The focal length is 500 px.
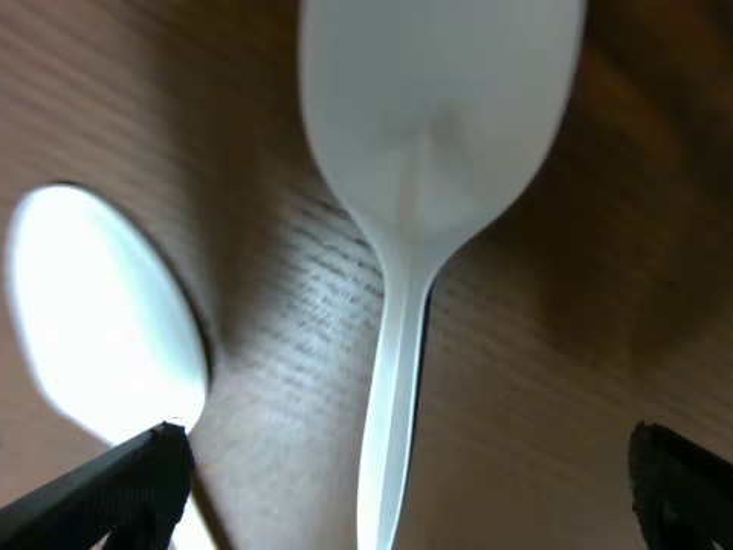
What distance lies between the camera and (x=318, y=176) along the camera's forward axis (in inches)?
3.43

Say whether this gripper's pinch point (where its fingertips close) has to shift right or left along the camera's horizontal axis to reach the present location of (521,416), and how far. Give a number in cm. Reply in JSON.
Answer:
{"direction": "right", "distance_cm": 2.9}

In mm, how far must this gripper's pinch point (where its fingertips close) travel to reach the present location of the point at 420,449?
24

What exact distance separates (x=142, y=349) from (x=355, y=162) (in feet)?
0.196

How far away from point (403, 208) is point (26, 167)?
6.8 centimetres

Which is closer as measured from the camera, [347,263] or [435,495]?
[347,263]

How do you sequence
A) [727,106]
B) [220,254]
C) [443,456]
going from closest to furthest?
[727,106] < [220,254] < [443,456]

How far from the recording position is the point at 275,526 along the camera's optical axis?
137mm

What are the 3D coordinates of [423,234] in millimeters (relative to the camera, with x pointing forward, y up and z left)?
(90, 7, -11)

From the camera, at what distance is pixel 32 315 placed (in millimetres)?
106

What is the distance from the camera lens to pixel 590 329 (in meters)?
0.096

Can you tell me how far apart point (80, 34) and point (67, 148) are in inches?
0.77

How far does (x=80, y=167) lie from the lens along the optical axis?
9.1cm

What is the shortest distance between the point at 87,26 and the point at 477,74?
6.1 centimetres

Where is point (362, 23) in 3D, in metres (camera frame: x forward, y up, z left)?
(0.075, 0.038, 0.000)

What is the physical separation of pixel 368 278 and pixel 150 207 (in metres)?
0.042

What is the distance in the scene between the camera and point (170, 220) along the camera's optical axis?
0.309 ft

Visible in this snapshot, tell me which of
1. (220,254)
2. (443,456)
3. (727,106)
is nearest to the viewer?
(727,106)

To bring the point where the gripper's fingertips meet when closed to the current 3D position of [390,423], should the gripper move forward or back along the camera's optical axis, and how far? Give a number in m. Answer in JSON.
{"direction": "forward", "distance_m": 0.017}

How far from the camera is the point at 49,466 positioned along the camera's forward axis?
0.134 m

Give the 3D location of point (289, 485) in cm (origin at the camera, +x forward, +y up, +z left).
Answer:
(12.8, -5.4, 1.9)

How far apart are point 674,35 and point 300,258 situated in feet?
0.234

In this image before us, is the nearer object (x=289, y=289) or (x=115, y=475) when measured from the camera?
(x=115, y=475)

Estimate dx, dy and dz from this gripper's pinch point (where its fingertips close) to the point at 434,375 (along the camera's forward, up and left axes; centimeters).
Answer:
(1.1, 1.2, -0.8)

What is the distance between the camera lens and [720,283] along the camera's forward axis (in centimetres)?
8.8

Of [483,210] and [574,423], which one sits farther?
[574,423]

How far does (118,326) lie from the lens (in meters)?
0.104
